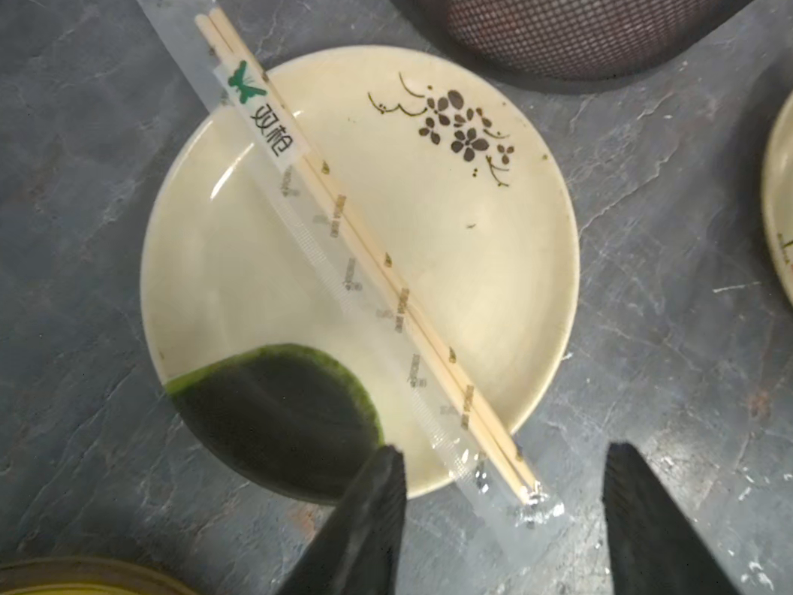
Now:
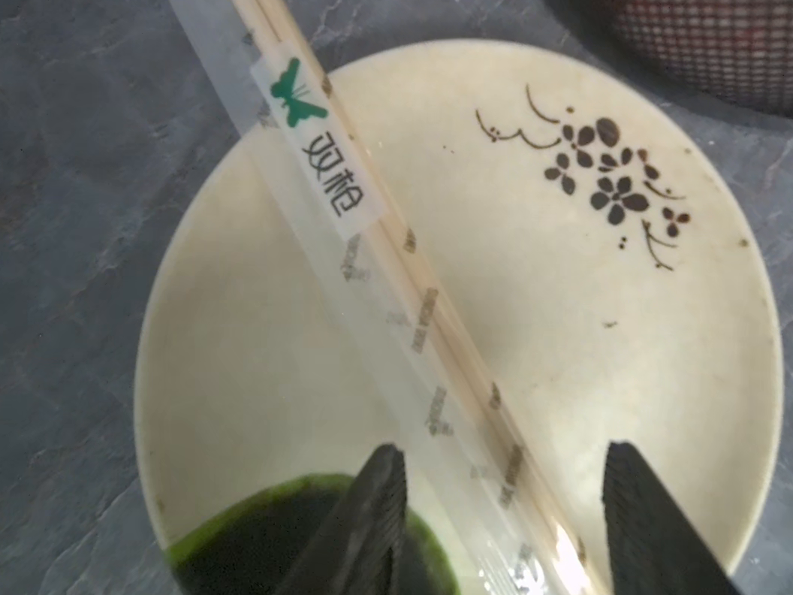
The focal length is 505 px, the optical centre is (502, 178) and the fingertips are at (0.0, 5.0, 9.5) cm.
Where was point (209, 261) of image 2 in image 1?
[188, 197]
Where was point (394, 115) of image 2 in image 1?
[313, 99]
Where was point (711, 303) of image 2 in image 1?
[533, 202]
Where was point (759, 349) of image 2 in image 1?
[562, 224]
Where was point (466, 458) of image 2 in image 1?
[373, 305]
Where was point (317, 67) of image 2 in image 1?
[258, 66]
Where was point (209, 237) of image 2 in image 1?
[188, 181]
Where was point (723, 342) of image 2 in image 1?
[542, 225]
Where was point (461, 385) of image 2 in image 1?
[367, 258]
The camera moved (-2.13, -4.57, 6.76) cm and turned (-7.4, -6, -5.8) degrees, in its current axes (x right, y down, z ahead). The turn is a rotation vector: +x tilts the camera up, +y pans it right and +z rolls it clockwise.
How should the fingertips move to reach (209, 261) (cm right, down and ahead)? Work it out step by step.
In image 1: (188, 197)
Lens distortion: small
Corrected for the turn = (188, 197) rotated by (7.4, 6, 5.8) degrees = (258, 105)
Disparity in y = 105 - 261 = -156 px
Pixels from centre = 105 - 178 = -73 px
Depth = (focal length × move down - pixels from centre × move ahead) / disparity = (505 × (-4.57) - (-73) × 6.76) / (-156) = (-2307.85 - (-493.48)) / (-156) = -1814.37 / (-156) = 11.6 cm
Right of the camera = (x - centre x) × depth / focal length = (209 - 502) × 11.6 / 505 = -6.7 cm
Down from the camera = (y - centre y) × depth / focal length = (261 - 178) × 11.6 / 505 = 1.9 cm
Offset = (right, down, depth) - fingertips = (-6.7, 1.9, 11.6) - (0.0, 5.0, 9.5) = (-6.7, -3.1, 2.1) cm
If I closed now, would that point be between the fingertips? no
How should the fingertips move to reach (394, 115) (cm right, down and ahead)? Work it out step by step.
In image 1: (313, 99)
Lens distortion: small
Corrected for the turn = (313, 99) rotated by (7.4, 6, 5.8) degrees = (378, 18)
Disparity in y = 18 - 115 = -97 px
Pixels from centre = 18 - 178 = -160 px
Depth = (focal length × move down - pixels from centre × move ahead) / disparity = (505 × (-4.57) - (-160) × 6.76) / (-97) = (-2307.85 - (-1081.6)) / (-97) = -1226.25 / (-97) = 12.6 cm
Right of the camera = (x - centre x) × depth / focal length = (394 - 502) × 12.6 / 505 = -2.7 cm
Down from the camera = (y - centre y) × depth / focal length = (115 - 178) × 12.6 / 505 = -1.6 cm
Offset = (right, down, depth) - fingertips = (-2.7, -1.6, 12.6) - (0.0, 5.0, 9.5) = (-2.7, -6.6, 3.1) cm
If I closed now, would that point be between the fingertips? no
